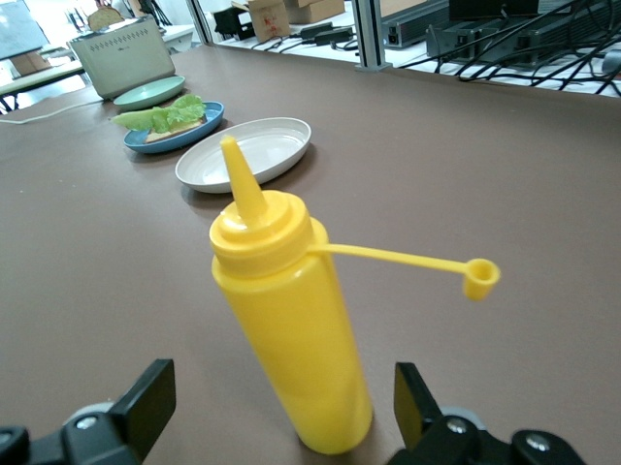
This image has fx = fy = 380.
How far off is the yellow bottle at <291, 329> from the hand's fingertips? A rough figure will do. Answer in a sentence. The separation between the fingertips and the yellow bottle at <291, 329> measures 3 cm.
